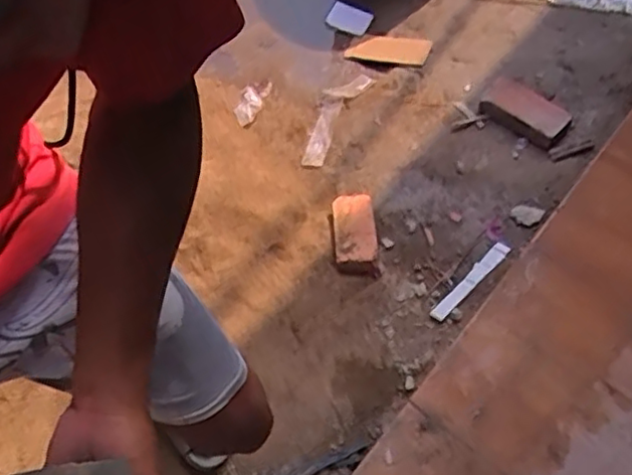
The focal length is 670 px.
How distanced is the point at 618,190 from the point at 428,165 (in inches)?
14.29

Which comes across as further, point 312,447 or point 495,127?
point 495,127

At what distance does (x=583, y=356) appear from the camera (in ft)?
3.584

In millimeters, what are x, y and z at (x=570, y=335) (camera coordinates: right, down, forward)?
(418, 161, 1104)

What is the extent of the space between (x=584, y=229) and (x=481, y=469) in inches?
18.25

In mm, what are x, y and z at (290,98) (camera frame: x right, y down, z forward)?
(-57, -315, 1523)

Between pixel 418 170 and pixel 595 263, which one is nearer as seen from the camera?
pixel 595 263

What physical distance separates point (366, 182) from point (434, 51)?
16.19 inches

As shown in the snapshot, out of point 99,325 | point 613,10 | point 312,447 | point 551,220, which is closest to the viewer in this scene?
point 99,325

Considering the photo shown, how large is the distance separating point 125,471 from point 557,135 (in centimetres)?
112.1

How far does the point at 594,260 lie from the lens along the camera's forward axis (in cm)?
114.8

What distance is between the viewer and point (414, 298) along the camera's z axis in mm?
1203

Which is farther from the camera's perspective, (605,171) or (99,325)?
(605,171)

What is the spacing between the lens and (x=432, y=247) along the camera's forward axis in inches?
49.27

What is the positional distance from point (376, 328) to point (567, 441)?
0.352 m

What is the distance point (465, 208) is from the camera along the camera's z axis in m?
1.281

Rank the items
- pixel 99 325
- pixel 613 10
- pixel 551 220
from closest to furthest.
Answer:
pixel 99 325 < pixel 551 220 < pixel 613 10

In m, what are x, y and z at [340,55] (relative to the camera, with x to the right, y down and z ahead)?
(0.057, -0.428, 1.585)

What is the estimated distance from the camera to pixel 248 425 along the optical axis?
0.668 metres

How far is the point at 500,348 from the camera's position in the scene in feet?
3.623

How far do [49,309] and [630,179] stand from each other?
3.683ft

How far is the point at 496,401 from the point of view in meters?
1.059

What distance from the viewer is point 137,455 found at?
1.445ft
